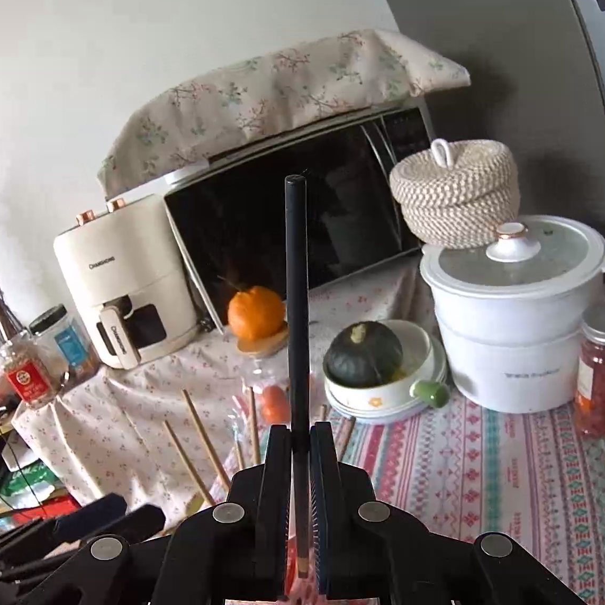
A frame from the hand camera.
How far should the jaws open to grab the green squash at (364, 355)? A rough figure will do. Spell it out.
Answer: one hundred five millimetres
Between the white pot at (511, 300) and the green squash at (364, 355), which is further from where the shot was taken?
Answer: the green squash
